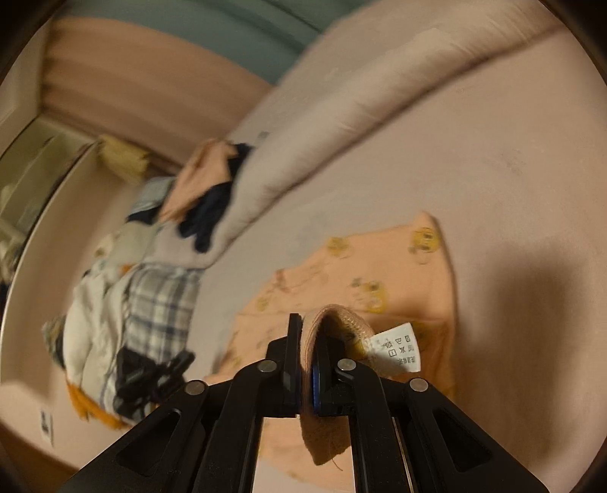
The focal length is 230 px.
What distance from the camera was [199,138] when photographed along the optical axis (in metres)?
1.036

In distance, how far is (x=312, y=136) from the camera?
28.5cm

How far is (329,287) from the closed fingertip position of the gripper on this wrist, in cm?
9.8

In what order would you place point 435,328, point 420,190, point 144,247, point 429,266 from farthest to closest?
1. point 144,247
2. point 420,190
3. point 429,266
4. point 435,328

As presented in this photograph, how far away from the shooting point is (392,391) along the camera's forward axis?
6.9cm

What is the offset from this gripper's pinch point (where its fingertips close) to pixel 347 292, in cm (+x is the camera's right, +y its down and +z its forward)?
(3.7, -0.8, 7.2)

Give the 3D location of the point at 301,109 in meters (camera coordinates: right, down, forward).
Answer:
(-0.005, -0.253, 0.332)

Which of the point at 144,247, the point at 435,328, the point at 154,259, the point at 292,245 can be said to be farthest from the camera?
the point at 144,247

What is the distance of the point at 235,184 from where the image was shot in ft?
1.588

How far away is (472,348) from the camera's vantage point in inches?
3.99

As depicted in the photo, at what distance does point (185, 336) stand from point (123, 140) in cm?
117.3

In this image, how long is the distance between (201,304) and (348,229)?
573 mm

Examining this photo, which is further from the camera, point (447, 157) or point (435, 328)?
point (447, 157)

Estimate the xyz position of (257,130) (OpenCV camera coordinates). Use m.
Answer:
(-0.137, -0.379, 0.596)

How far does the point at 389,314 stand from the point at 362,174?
168 mm

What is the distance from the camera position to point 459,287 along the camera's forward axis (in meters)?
0.123

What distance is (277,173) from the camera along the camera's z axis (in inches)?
14.22

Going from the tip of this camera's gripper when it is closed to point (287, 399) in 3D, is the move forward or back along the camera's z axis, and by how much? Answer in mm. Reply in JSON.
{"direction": "back", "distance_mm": 61}

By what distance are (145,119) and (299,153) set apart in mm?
1165

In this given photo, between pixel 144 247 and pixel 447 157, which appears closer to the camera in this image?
pixel 447 157

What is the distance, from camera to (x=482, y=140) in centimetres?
13.0

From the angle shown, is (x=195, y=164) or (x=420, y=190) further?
(x=195, y=164)

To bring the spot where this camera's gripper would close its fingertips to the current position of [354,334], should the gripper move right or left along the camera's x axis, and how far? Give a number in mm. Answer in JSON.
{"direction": "right", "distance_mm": 24}

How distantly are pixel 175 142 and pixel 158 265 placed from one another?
74.1 centimetres

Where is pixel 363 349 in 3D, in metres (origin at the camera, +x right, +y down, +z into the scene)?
(0.029, 0.044, 0.107)

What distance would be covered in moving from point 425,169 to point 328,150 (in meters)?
0.151

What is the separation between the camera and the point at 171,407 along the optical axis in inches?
2.11
